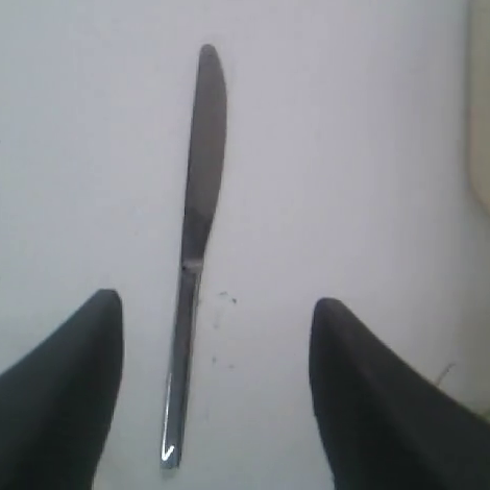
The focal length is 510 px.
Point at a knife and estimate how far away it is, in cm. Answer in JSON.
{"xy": [210, 112], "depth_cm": 23.7}
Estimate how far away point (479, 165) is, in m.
0.27
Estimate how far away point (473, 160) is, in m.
0.28
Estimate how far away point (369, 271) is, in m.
0.28
